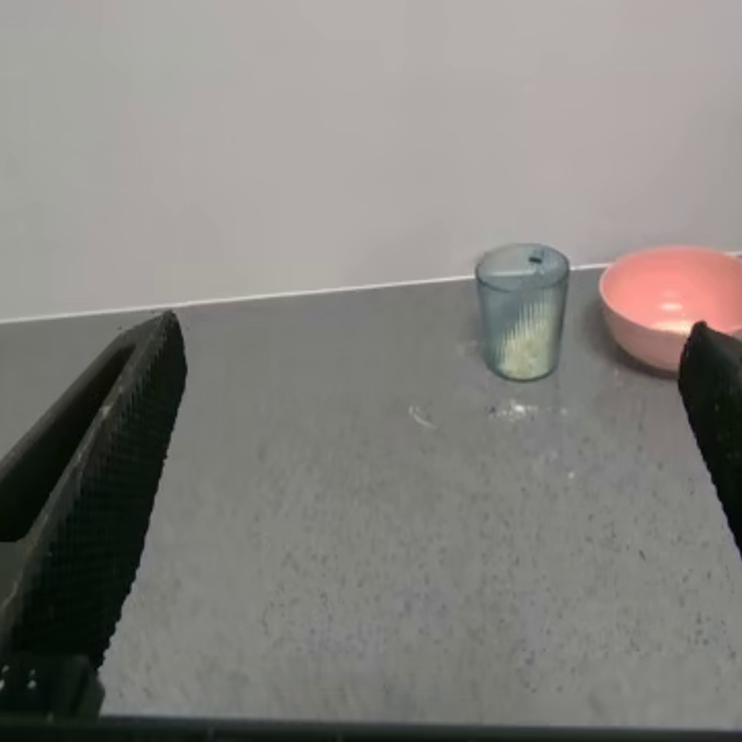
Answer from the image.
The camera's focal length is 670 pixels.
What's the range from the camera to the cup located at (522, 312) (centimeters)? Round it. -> 59 cm.
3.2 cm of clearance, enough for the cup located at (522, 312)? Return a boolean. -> False
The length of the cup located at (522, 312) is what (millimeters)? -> 131 mm.
